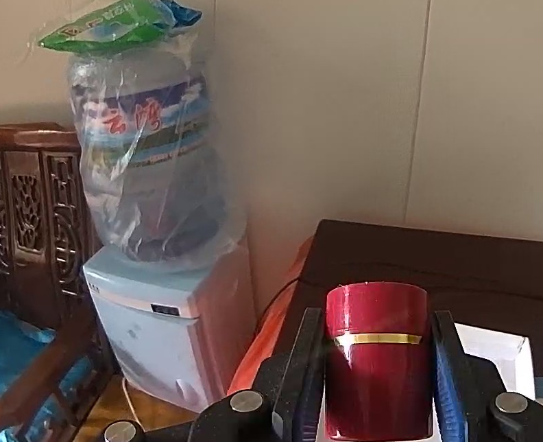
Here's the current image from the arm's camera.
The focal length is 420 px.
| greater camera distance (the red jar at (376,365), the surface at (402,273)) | The surface at (402,273) |
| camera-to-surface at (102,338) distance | 90 centimeters |
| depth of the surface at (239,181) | 86 centimeters |
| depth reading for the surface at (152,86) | 57 centimeters |
